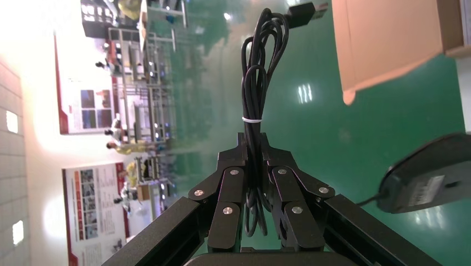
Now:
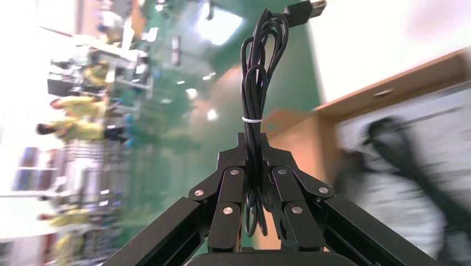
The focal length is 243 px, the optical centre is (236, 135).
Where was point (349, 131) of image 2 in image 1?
out of view
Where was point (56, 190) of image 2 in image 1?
[115, 125]
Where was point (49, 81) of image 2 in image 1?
[85, 23]
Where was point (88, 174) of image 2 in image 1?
[138, 110]
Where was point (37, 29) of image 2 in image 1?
out of view
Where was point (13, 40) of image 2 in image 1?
out of view
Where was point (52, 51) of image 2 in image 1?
out of view
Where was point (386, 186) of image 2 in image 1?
out of view
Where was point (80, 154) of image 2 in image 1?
[128, 92]
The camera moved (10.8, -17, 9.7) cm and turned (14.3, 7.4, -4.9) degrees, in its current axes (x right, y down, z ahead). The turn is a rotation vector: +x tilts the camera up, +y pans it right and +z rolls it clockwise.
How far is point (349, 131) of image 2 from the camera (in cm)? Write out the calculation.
Same point in image 1: out of view, so can't triangulate
Depth ≈ 36.1 cm
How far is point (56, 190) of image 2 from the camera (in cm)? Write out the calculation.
Same point in image 1: (115, 125)
Lens distortion: small
Corrected for the turn = (115, 125) rotated by (-14.3, -7.4, 4.9) degrees = (69, 175)
Parallax in y = 175 − 190 = -15 px
Pixels from centre = 175 − 135 = 40 px
Depth = (focal length × move down − pixels from centre × move ahead) ÷ parallax = (243 × (-17) − 40 × 9.7) ÷ (-15) = (-4131 − 388) ÷ (-15) = -4519 ÷ (-15) = 301.3 cm
